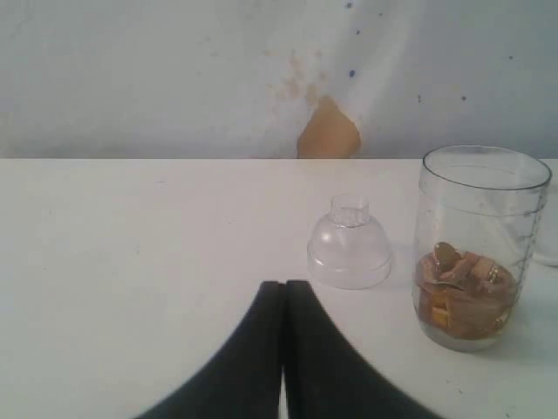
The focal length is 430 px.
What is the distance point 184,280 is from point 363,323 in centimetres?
17.2

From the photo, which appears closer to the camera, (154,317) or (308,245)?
(154,317)

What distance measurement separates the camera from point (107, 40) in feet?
2.101

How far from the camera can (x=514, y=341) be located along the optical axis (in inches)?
13.12

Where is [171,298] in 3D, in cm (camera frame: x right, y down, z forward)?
(-9.7, 9.9, 39.2)

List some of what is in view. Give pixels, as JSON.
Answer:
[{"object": "clear measuring cup", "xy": [475, 249]}]

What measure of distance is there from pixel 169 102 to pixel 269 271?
37.6cm

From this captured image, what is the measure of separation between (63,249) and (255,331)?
0.449 m

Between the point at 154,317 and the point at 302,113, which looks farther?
the point at 302,113

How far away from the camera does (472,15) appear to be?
61.0 centimetres

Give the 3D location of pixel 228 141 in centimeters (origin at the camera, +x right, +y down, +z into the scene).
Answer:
(-8.1, -8.0, 71.0)

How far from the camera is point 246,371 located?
0.073 meters

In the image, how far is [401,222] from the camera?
0.490 meters

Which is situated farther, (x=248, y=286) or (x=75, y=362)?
(x=248, y=286)

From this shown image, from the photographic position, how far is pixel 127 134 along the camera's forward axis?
2.327 ft

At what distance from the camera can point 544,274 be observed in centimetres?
40.0

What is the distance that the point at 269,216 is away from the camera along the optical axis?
51.7cm

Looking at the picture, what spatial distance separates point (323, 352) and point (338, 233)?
0.321m
